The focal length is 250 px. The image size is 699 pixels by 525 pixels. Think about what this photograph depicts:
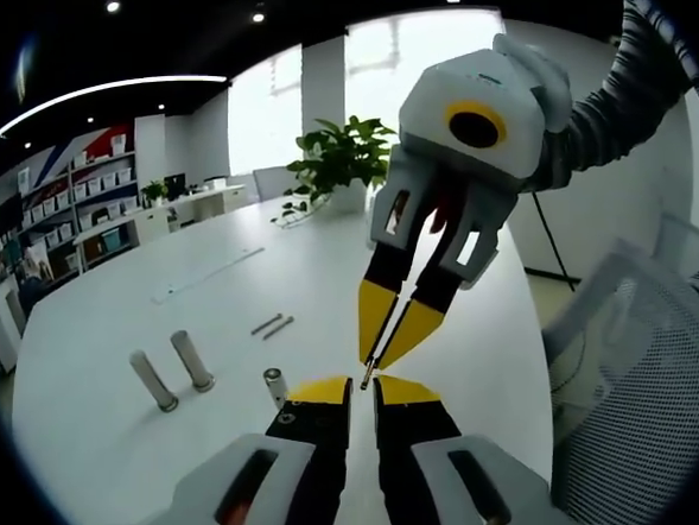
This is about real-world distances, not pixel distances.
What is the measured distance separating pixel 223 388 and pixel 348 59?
10.416 feet

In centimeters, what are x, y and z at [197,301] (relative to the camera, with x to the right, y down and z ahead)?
(-25.1, 6.2, 35.8)

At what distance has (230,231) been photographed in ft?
2.511

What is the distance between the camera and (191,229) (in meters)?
0.847

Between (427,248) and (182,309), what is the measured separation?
1.611 feet

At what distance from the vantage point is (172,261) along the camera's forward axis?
537mm

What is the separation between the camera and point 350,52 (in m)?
2.164

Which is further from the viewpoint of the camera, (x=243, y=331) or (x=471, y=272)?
(x=243, y=331)

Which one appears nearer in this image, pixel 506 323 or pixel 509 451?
pixel 509 451

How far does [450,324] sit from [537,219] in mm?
2246

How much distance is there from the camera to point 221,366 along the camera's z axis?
232 mm

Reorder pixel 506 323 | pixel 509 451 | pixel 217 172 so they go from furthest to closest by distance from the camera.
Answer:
pixel 217 172 → pixel 506 323 → pixel 509 451

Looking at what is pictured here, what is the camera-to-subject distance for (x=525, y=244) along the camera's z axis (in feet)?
6.367

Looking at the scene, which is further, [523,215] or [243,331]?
[523,215]

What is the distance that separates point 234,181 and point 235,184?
0.081m

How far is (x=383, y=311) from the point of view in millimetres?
134

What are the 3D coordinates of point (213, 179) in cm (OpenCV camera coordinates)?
(-206.0, -124.7, 325.5)

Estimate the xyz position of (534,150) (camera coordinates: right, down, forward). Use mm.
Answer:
(81, -50, 80)

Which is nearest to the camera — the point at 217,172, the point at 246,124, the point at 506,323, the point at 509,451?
the point at 509,451

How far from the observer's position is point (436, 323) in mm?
126

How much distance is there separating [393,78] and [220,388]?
2840 millimetres

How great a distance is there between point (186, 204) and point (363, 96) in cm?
319.0

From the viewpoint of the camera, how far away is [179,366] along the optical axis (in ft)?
0.733
